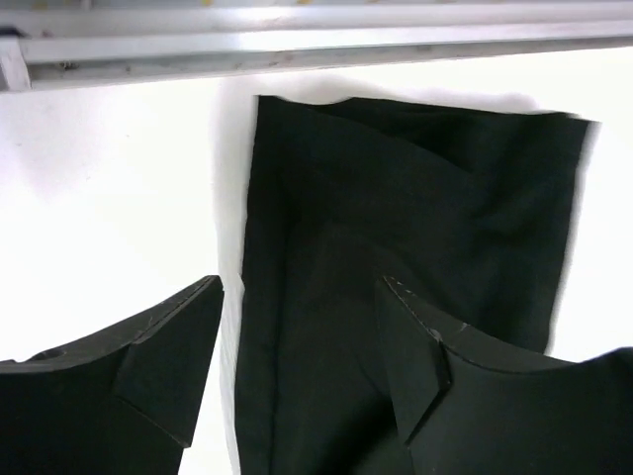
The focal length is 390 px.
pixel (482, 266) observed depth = 26cm.
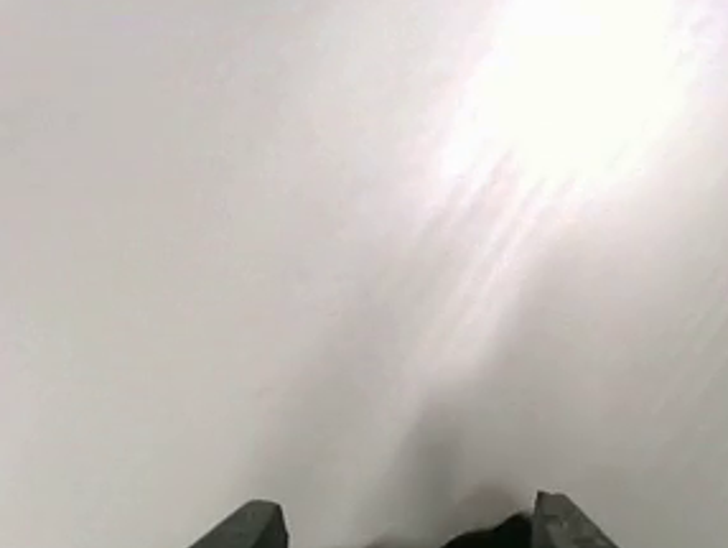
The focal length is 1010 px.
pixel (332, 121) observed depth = 20cm.
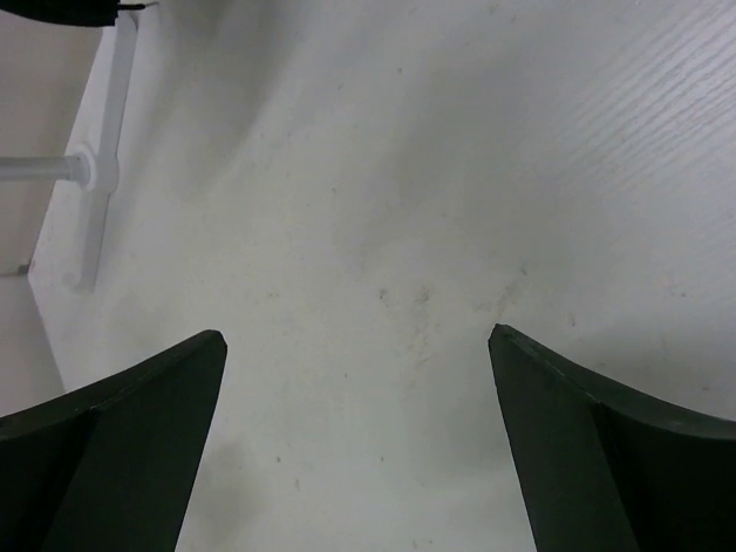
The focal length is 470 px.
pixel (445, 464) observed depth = 29cm.
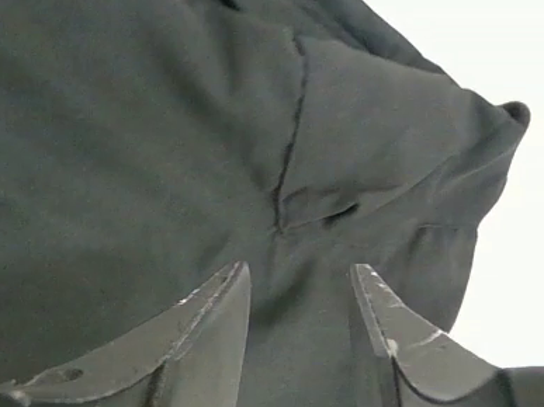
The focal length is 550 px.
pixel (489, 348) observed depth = 41cm.
